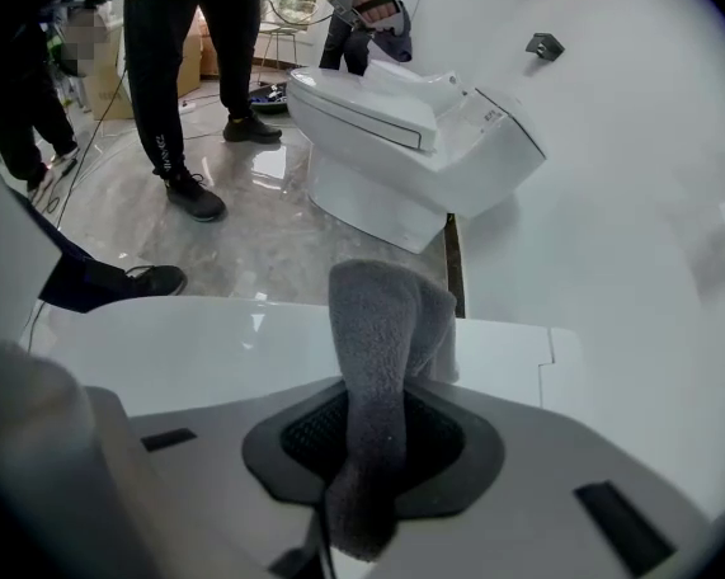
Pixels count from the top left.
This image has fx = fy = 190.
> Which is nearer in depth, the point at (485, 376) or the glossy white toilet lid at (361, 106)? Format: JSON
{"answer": "point at (485, 376)"}
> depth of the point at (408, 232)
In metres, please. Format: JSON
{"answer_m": 0.749}
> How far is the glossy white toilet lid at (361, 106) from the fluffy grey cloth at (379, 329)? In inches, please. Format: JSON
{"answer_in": 19.7}
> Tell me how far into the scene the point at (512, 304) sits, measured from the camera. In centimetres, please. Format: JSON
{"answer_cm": 50.4}
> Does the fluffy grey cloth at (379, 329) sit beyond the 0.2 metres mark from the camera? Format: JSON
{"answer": false}
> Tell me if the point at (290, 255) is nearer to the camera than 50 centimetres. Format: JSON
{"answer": false}
